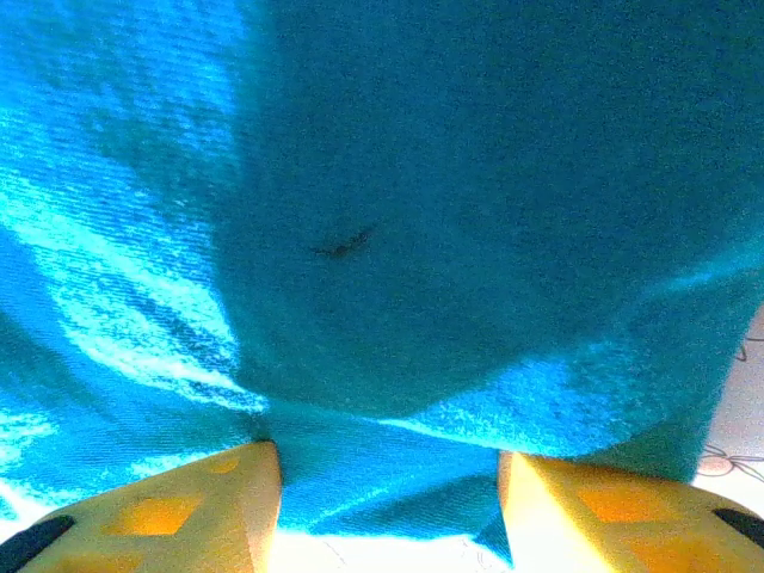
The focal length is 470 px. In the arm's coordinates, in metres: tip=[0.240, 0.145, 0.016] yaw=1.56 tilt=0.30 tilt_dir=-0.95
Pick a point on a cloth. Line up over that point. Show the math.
Cloth: at (395, 239)
Going straight down, the gripper lands at: (391, 463)
Gap right in the picture ~ 0.001 m
Gap up in the picture ~ 0.050 m
Picture right, in the arm's axes = (cos(yaw), sin(yaw)) = (cos(1.56), sin(1.56)) = (0.011, 1.000)
Picture up, in the arm's axes = (-sin(yaw), cos(yaw)) = (-1.000, 0.011)
Move = gap right * picture right + gap up * picture up = 0.001 * (0.011, 1.000) + 0.050 * (-1.000, 0.011) = (-0.050, 0.002) m
Target = tip + move = (0.240, 0.145) + (-0.050, 0.002) = (0.190, 0.147) m
Distance to move = sqrt((-0.050)**2 + 0.002**2) = 0.050 m
Lined up before the move (within 0.02 m)? 0.050 >= 0.02, so no
